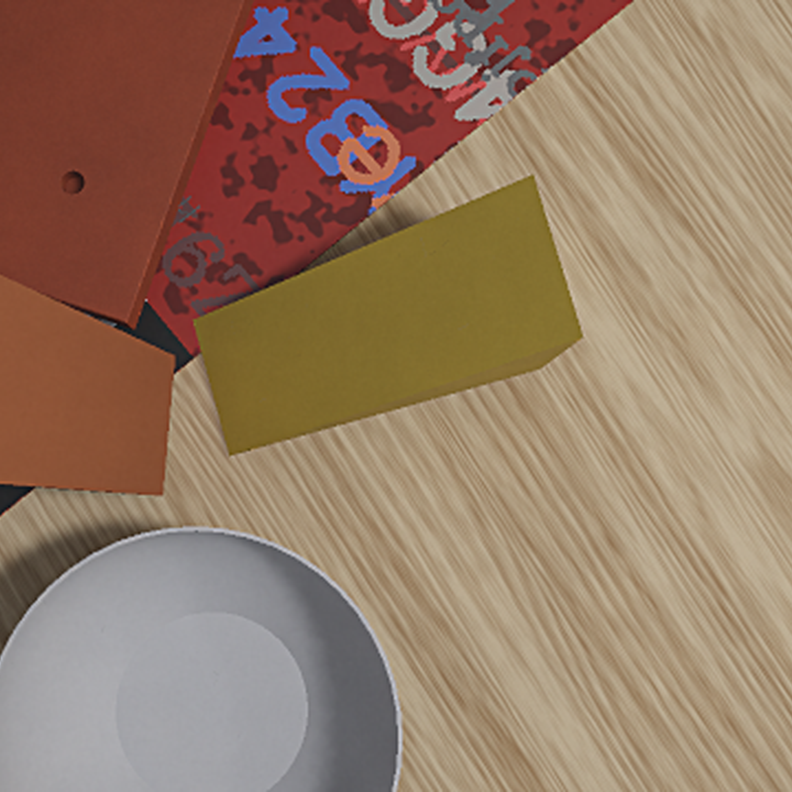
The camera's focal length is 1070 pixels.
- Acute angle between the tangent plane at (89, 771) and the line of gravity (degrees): 46
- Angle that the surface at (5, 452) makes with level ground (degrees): 80
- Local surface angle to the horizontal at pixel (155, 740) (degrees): 0
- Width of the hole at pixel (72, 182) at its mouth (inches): 0.3
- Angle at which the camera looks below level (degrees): 83
